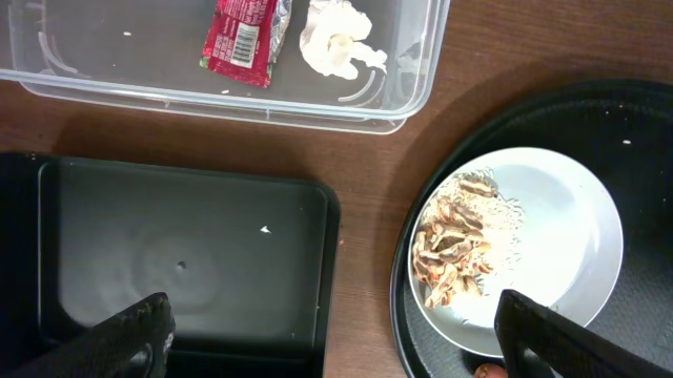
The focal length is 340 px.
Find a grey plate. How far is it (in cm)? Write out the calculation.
Location: (556, 242)
Opposite edges: (410, 287), (615, 207)
Apparent size = √((615 − 410)² + (287 − 207)²) = 220 px
Physical size ≈ 18.4 cm
Depth = focal length × physical size / apparent size = 340 × 18.4 / 220 = 28.4 cm
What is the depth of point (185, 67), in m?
0.28
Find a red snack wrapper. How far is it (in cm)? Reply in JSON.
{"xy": [244, 30], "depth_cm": 26.2}
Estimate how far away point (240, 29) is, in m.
0.26
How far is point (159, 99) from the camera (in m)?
0.28
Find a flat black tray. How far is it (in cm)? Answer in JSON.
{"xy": [189, 252], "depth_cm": 30.1}
